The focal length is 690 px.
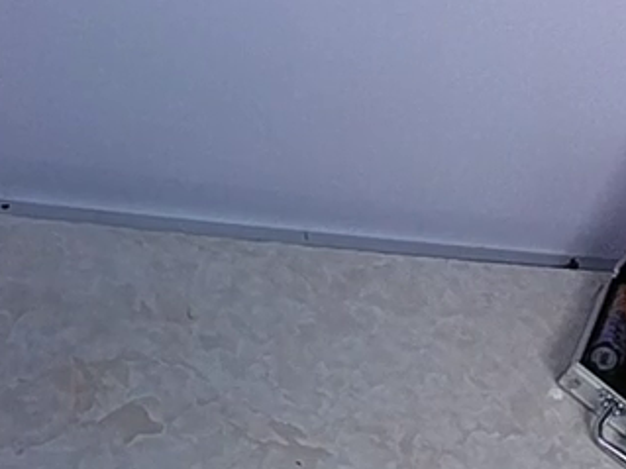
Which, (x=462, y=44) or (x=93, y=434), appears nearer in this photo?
(x=93, y=434)

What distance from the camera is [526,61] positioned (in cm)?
61.8

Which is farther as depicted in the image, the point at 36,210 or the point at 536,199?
the point at 536,199

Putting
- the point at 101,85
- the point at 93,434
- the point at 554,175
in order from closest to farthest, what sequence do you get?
the point at 93,434
the point at 101,85
the point at 554,175

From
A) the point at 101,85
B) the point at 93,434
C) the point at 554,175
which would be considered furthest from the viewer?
the point at 554,175

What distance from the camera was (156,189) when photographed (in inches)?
23.68

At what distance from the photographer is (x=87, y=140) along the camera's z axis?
54.4 cm

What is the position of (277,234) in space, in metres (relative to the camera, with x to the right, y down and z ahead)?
(-0.034, 0.000, 0.671)

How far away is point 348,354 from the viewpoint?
56.6cm

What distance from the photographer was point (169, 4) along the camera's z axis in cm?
48.1

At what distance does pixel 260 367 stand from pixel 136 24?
274 millimetres

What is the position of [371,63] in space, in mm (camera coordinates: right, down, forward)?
(50, -143, 571)

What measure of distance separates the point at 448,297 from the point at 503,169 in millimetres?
150

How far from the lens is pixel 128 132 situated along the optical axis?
1.804ft

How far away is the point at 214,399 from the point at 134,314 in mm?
91

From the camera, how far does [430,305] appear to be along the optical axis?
0.658m

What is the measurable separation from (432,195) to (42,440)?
457 millimetres

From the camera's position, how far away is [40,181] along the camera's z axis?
558 millimetres

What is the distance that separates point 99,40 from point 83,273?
0.589ft

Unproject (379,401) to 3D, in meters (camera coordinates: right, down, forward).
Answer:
(0.054, 0.133, 0.541)

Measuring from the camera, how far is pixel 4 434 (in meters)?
0.392

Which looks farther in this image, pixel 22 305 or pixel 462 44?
pixel 462 44

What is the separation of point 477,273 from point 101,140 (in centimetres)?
41.2
